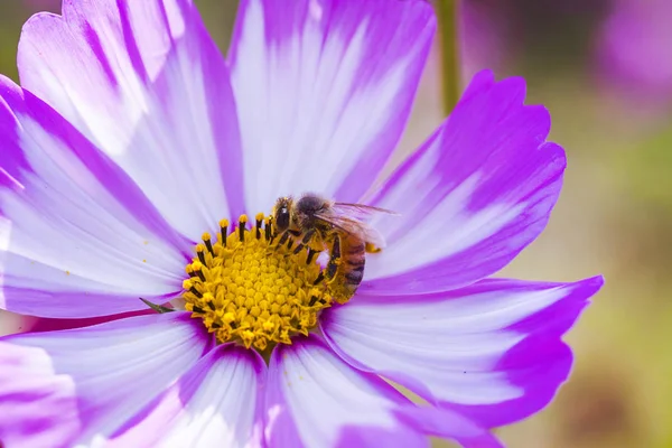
Give me the depth of the disc floret. Report lengths in mm.
137 millimeters
depth of the honey bee at x=332, y=234
Report lengths in mm.
138 millimeters
Give me the depth of the point at x=534, y=382. Report lengths in mm.
119 millimeters
What's the depth of the purple and white petal at x=467, y=344 in this frame? Report lengths in mm.
130 millimeters
What's the camera's distance to the point at x=305, y=262? Report lengths in mm.
141 millimeters
What's the camera's distance to the point at x=522, y=221? Report lengths in mm.
133 millimeters
Estimate the distance that separates the disc floret at x=254, y=285 and the honey bee at x=332, y=234. Report lengths in mm.
9 millimeters
